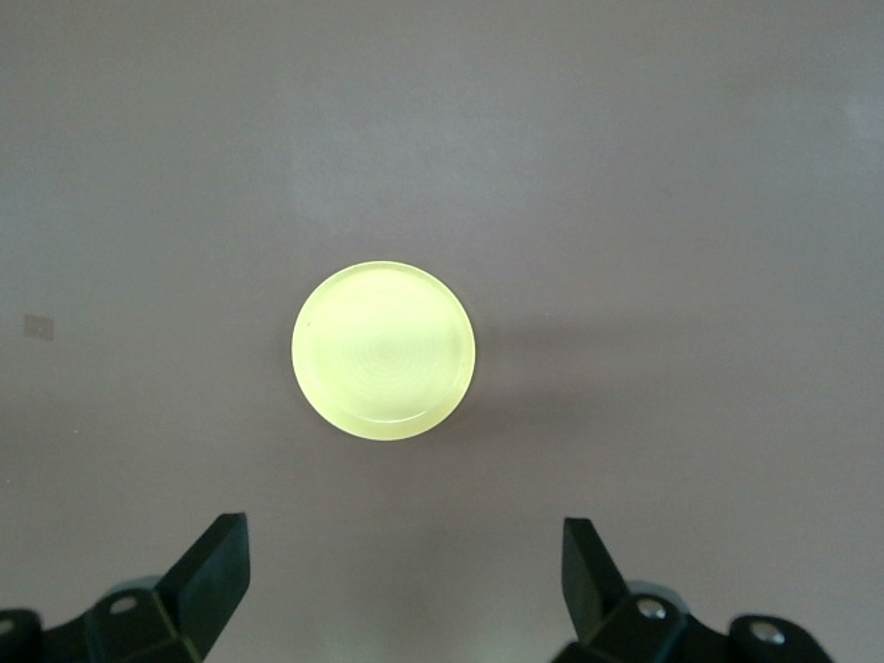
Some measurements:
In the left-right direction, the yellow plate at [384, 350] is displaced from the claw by 49 millimetres to the left.
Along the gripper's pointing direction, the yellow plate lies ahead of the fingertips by 395 millimetres.
